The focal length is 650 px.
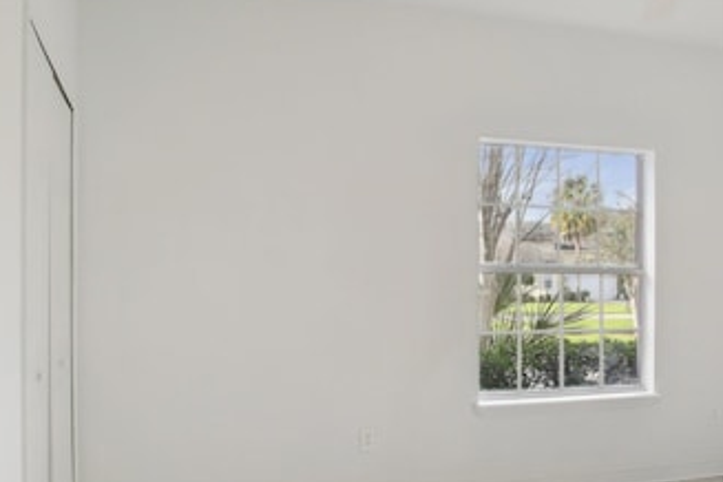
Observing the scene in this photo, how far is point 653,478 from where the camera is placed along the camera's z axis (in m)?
3.84

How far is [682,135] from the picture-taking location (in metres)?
4.05

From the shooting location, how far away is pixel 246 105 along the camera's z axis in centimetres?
332

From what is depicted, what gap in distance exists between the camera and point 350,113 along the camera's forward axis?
3468 millimetres

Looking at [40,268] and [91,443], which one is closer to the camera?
[40,268]

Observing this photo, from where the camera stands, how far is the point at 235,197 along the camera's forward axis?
3.28 m

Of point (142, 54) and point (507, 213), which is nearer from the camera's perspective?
point (142, 54)

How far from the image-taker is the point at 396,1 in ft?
11.6

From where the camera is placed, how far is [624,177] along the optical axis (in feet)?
13.3

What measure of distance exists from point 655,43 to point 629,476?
8.65ft

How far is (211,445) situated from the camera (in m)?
3.17

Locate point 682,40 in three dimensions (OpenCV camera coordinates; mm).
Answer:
(1971, -1220, 4056)

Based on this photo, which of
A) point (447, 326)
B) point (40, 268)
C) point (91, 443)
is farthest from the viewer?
point (447, 326)

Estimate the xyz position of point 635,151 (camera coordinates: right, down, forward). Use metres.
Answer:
(1.68, -0.54, 4.00)

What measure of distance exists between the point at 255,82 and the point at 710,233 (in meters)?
2.93

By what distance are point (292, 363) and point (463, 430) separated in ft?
3.39

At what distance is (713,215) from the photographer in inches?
161

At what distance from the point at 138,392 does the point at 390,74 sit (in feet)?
6.82

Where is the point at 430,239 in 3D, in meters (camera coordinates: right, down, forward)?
(0.38, 0.00, 3.56)

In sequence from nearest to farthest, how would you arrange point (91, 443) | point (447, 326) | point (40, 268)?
point (40, 268) → point (91, 443) → point (447, 326)

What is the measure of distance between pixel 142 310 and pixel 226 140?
930 millimetres

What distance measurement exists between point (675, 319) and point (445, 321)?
60.5 inches

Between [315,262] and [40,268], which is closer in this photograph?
[40,268]
